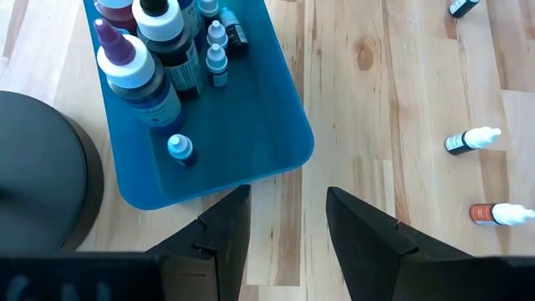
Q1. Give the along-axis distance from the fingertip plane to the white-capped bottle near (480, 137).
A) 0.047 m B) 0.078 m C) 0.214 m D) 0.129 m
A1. D

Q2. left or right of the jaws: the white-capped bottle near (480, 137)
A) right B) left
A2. A

